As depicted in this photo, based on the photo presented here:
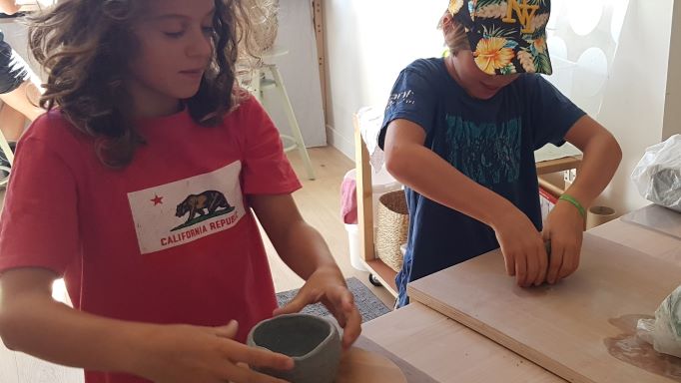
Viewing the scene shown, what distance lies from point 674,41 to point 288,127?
248 centimetres

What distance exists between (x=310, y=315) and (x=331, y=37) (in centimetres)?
296

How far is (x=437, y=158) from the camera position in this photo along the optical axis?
0.90 m

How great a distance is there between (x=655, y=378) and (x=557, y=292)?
19 cm

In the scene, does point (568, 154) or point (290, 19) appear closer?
point (568, 154)

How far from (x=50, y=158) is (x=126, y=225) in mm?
114

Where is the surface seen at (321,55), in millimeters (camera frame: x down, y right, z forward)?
(-768, -110, 3564)

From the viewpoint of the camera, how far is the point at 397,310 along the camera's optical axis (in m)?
0.83

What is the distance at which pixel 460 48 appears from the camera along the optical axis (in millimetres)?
993

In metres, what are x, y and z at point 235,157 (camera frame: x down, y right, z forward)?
(-0.04, -0.14, 0.83)

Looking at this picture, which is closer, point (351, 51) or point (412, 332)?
point (412, 332)

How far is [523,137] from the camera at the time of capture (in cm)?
112

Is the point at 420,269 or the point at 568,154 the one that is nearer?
the point at 420,269

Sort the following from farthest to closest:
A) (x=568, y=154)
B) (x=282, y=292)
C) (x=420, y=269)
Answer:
(x=282, y=292) > (x=568, y=154) > (x=420, y=269)

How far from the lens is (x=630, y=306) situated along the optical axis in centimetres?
77

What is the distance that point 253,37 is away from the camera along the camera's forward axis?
37.6 inches

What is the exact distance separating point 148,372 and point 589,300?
0.54 meters

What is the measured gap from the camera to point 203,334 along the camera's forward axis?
559mm

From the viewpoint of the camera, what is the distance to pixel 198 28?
0.73 metres

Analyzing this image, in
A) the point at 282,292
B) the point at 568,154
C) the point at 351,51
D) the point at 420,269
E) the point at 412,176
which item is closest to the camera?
the point at 412,176

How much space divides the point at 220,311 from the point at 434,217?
0.41m

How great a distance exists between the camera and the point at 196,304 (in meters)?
0.81

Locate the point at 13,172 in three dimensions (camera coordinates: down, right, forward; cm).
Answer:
(-2, -35, 68)
